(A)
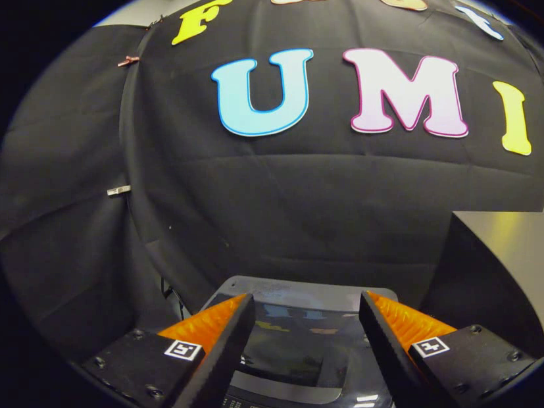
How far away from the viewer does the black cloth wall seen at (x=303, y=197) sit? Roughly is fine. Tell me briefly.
Roughly 62 cm from the viewpoint.
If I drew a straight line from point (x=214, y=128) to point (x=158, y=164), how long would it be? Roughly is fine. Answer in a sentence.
I'd say 31 cm.
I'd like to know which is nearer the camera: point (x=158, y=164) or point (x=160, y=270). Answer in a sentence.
It's point (x=158, y=164).
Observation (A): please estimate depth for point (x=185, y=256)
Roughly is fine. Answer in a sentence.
It's roughly 90 cm from the lens.
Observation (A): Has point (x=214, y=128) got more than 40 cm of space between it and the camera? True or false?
True.
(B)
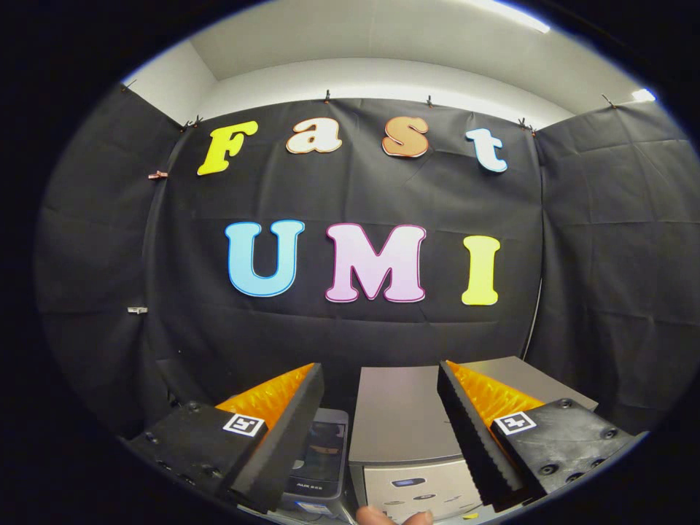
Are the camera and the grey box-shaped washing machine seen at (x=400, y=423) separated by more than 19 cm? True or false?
True.
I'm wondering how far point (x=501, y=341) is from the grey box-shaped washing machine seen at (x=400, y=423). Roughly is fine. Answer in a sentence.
My estimate is 74 cm.
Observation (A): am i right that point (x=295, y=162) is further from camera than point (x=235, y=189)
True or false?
False.
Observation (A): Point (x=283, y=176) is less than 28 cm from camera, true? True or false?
False.
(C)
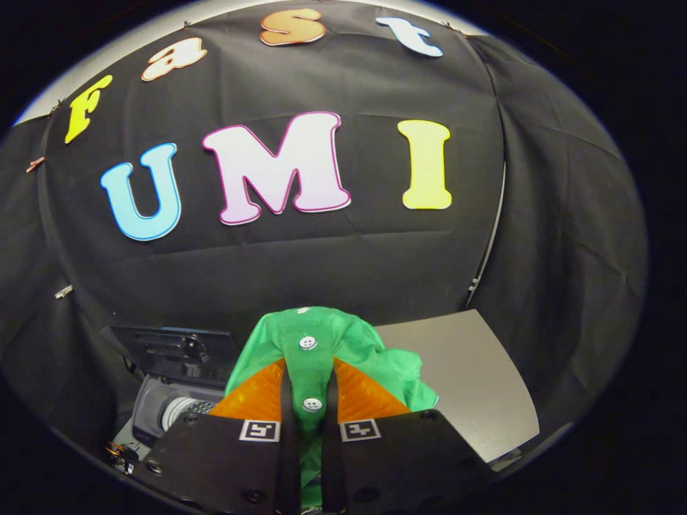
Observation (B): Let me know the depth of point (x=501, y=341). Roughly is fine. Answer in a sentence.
The camera is 77 cm from point (x=501, y=341).
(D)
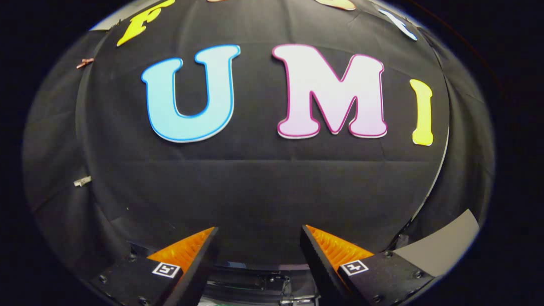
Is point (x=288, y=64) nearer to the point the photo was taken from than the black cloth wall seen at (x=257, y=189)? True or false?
True.
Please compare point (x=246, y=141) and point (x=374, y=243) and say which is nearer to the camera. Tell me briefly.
Looks like point (x=246, y=141).
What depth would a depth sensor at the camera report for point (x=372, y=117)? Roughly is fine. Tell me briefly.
Roughly 42 cm.
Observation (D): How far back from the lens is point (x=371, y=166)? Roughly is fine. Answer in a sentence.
It's roughly 46 cm from the lens.
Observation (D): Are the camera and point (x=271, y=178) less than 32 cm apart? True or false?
False.
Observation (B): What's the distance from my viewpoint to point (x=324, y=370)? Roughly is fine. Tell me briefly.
Estimated at 80 cm.
